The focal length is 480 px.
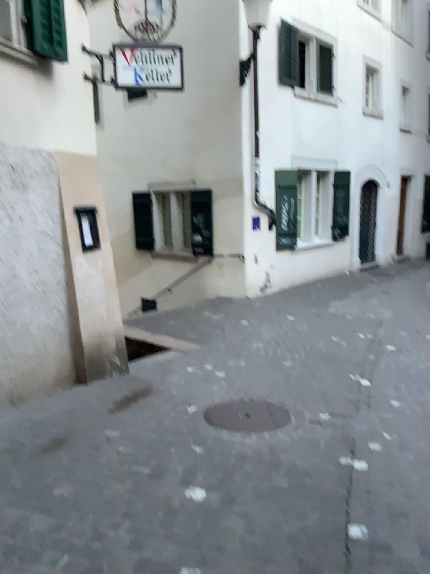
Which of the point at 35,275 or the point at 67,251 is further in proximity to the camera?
the point at 67,251

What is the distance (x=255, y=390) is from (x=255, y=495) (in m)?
1.98

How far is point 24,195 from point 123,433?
80.7 inches

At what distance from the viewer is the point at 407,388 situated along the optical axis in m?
4.64

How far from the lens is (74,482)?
269 centimetres

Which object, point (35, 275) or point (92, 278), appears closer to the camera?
point (35, 275)

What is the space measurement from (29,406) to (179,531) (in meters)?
2.11

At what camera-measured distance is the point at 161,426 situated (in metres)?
3.61

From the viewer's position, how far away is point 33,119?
3.97m

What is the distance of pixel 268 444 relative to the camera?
11.0 ft

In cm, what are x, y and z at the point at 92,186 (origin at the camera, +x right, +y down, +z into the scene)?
(-127, -98, 494)

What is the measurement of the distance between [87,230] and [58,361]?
1.32 metres

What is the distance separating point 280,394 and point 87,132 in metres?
3.26

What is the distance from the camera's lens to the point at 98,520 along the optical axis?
2.31 m

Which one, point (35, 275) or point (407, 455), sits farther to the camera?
point (35, 275)

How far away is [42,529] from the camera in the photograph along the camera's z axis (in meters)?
2.23

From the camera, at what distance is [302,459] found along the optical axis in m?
3.12

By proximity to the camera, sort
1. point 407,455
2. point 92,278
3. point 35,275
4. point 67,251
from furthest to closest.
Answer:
point 92,278
point 67,251
point 35,275
point 407,455

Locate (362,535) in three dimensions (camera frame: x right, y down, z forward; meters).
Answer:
(0.72, 1.23, 2.30)

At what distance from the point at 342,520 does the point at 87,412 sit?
2176 millimetres

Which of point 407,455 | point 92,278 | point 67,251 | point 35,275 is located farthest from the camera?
point 92,278

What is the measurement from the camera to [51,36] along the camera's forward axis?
13.0 feet

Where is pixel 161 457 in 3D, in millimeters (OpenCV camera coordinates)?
(-340, 1137, 3070)
